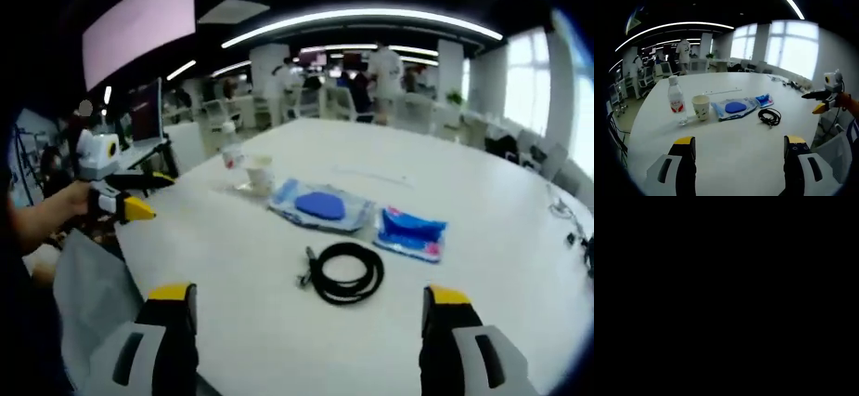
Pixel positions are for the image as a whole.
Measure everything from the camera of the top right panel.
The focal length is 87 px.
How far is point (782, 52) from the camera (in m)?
2.084
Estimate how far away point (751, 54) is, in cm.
307.3
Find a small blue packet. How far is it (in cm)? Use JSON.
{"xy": [764, 99], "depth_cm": 50.3}
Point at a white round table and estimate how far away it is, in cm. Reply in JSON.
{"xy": [732, 159], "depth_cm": 19.8}
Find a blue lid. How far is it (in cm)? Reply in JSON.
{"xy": [734, 108], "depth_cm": 39.6}
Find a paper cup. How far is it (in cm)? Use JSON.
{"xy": [701, 107], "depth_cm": 27.6}
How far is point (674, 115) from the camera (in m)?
0.237
